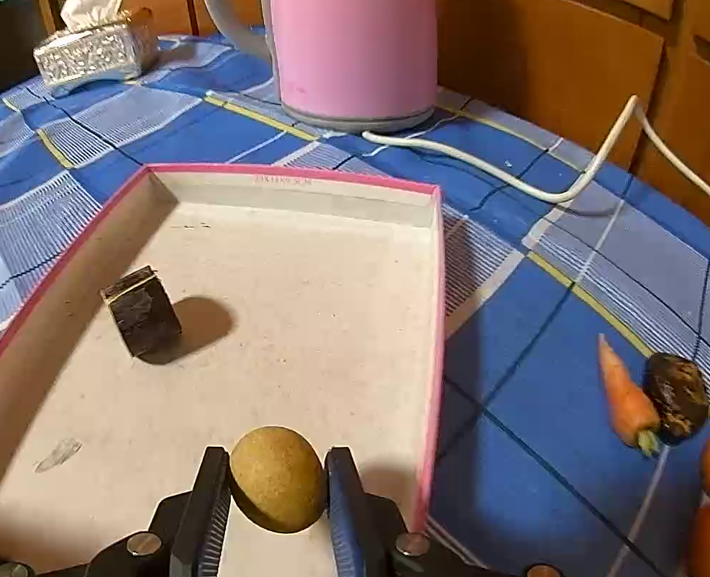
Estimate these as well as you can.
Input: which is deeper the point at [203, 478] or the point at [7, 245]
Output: the point at [7, 245]
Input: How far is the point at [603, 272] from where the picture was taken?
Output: 25.8 cm
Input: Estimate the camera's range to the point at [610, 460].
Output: 17.2 cm
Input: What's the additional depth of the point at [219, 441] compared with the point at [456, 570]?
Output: 9.5 cm
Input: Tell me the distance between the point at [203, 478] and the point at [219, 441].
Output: 7.3 cm
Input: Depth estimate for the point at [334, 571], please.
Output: 12.9 cm
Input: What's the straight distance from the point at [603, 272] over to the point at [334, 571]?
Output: 23.8 cm
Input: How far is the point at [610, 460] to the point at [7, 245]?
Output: 40.4 cm
